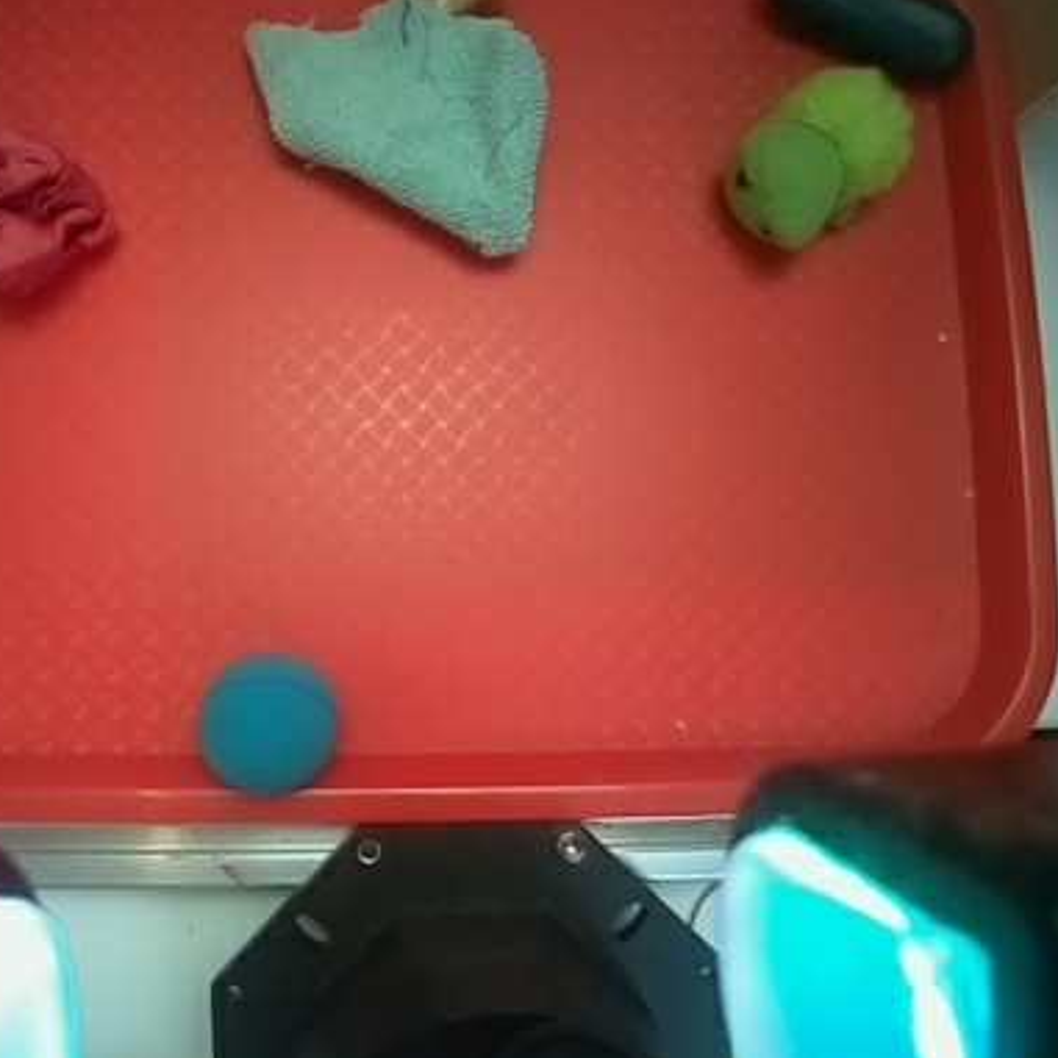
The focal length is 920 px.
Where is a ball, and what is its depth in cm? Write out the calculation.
Pixel: (270, 723)
Edges: (267, 653), (267, 795)
Span in the image = 795 - 653 = 142 px
Physical span ≈ 3.9 cm
Distance from the camera = focal length * physical span / span in the image = 920 * 3.9 / 142 = 25.3 cm
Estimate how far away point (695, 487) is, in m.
0.285
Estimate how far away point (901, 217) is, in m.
0.290
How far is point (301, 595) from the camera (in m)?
0.282
